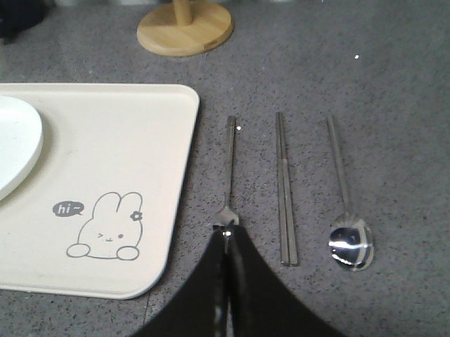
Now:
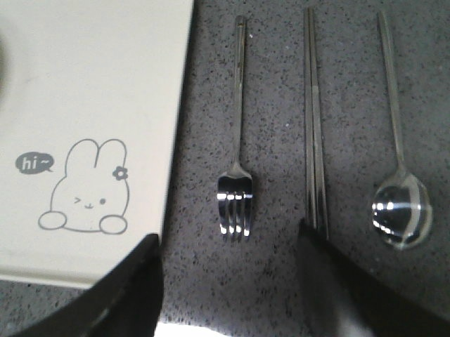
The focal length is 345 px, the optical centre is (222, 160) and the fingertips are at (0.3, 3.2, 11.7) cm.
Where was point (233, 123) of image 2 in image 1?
[225, 183]
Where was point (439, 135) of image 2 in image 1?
[375, 193]
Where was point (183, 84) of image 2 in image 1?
[188, 156]
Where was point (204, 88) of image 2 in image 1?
[204, 159]
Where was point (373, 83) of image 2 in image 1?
[325, 159]
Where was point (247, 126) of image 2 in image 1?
[235, 185]
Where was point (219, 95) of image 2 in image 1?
[214, 164]
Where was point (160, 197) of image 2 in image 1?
[167, 233]
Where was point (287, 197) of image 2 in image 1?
[265, 234]
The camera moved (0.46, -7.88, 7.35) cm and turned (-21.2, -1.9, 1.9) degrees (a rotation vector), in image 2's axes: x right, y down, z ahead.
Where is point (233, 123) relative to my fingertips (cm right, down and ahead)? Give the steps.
In image 1: (225, 183)
Lens distortion: small
Without the rotation = (225, 183) rotated by (21.2, 1.9, -1.9) degrees = (236, 52)
Parallax in y = 52 - 123 = -71 px
Pixels from centre = 52 - 160 = -108 px
Depth = (focal length * move down - pixels from centre * move ahead) / parallax = (345 * (-7.88) - (-108) * 7.35) / (-71) = (-2718.6 - (-793.8)) / (-71) = -1924.8 / (-71) = 27.1 cm
Right of the camera = (x - centre x) * depth / focal length = (233 - 222) * 27.1 / 345 = 0.9 cm
Down from the camera = (y - centre y) * depth / focal length = (123 - 160) * 27.1 / 345 = -2.9 cm
Offset = (right, down, depth) - fingertips = (0.9, -2.9, 27.1) - (0.3, 3.2, 11.7) = (0.6, -6.1, 15.4) cm
Between the fingers? no
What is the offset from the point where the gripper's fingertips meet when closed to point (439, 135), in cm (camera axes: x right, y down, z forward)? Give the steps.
In image 1: (375, 193)
Lens distortion: small
Without the rotation = (375, 193) rotated by (21.2, 1.9, -1.9) degrees = (394, 57)
Parallax in y = 57 - 135 = -78 px
Pixels from centre = 57 - 160 = -103 px
Depth = (focal length * move down - pixels from centre * move ahead) / parallax = (345 * (-7.88) - (-103) * 7.35) / (-78) = (-2718.6 - (-757.05)) / (-78) = -1961.55 / (-78) = 25.1 cm
Right of the camera ≈ 15.5 cm
Down from the camera ≈ -1.8 cm
Offset = (right, down, depth) - fingertips = (15.5, -1.8, 25.1) - (0.3, 3.2, 11.7) = (15.2, -5.0, 13.4) cm
Between the fingers? no
